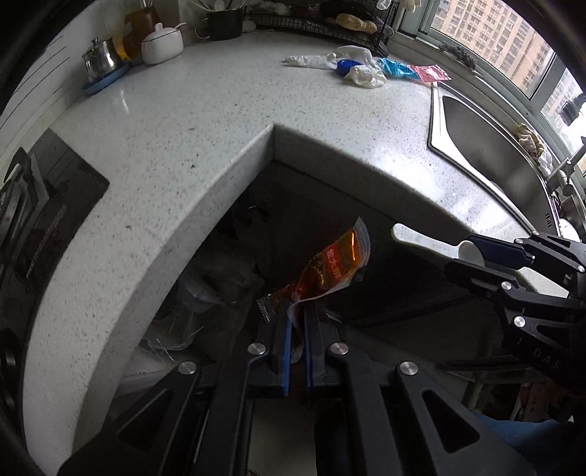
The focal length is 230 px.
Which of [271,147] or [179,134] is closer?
[179,134]

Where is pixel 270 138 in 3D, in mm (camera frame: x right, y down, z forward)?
(-24, -99, 190)

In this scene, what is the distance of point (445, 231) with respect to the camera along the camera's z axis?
0.589 ft

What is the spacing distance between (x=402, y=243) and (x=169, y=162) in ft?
0.574

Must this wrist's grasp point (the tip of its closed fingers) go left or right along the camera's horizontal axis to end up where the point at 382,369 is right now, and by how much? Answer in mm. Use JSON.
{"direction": "right", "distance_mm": 31}

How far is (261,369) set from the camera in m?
0.069

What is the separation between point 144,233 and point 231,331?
0.607m

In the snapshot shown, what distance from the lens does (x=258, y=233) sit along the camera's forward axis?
1.450ft

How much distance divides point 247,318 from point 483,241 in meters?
0.705

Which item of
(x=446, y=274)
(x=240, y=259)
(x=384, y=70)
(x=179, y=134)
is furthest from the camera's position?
(x=240, y=259)

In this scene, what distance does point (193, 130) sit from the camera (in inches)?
6.46

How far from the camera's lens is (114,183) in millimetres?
133

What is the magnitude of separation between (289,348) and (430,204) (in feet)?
0.547

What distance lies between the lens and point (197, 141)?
15.9 cm

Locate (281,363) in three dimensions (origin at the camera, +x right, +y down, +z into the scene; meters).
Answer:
(-0.005, 0.041, 0.070)

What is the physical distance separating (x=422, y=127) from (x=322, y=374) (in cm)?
28.4

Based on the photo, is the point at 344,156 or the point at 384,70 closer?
the point at 344,156

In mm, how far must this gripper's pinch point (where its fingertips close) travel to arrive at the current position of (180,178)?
119

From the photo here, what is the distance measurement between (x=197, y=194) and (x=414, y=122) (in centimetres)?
25.6

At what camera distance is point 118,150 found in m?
0.147

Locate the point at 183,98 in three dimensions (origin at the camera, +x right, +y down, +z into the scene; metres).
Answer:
(-0.126, -0.165, 0.186)

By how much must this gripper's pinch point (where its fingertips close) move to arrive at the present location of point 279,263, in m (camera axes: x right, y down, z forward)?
(-0.041, 0.005, 0.403)

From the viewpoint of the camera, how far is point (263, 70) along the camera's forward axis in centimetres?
22.8

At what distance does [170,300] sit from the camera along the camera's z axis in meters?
0.316

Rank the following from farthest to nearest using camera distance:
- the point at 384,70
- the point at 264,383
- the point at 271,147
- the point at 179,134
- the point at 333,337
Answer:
the point at 384,70
the point at 271,147
the point at 179,134
the point at 333,337
the point at 264,383

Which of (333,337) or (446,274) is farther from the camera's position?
(446,274)

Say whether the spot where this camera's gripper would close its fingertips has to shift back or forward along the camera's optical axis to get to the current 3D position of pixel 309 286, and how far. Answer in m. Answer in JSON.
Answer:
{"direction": "back", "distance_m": 0.030}
